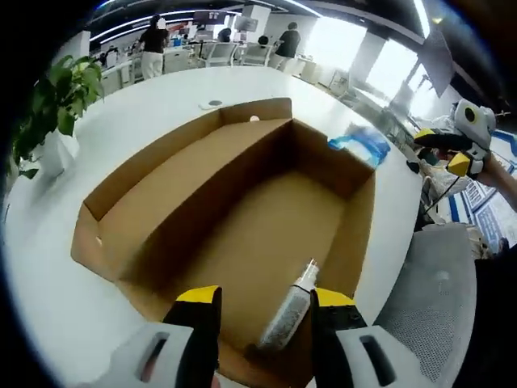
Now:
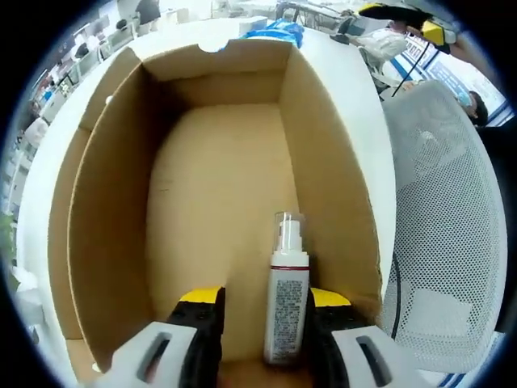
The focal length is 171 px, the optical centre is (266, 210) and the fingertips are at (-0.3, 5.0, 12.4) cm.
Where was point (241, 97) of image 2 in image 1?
[328, 184]
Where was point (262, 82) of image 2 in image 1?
[345, 183]
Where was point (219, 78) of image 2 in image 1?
[324, 164]
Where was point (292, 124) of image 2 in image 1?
[346, 222]
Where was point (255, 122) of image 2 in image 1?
[327, 206]
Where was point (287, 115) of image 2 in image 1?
[347, 215]
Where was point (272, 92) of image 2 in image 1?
[346, 193]
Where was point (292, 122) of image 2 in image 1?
[346, 221]
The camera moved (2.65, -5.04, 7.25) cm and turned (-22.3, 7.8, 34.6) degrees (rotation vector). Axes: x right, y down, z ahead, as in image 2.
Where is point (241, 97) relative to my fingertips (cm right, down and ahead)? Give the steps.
In image 1: (328, 184)
Lens distortion: too large to triangulate
Depth by eye ≈ 16.9 cm
Right of the camera ≈ -2.9 cm
Down from the camera ≈ -13.4 cm
Offset = (right, down, depth) − fingertips = (-2.9, -13.4, 16.9) − (-0.3, 5.0, 12.4) = (-2.6, -18.4, 4.5) cm
Between the fingers? no
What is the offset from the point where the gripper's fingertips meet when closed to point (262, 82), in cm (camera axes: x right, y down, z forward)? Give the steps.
In image 1: (345, 183)
Lens distortion: too large to triangulate
Depth by eye ≈ 15.0 cm
Right of the camera ≈ -0.5 cm
Down from the camera ≈ -14.1 cm
Offset = (right, down, depth) − fingertips = (-0.5, -14.1, 15.0) − (-0.3, 5.0, 12.4) = (-0.2, -19.1, 2.6) cm
Between the fingers? no
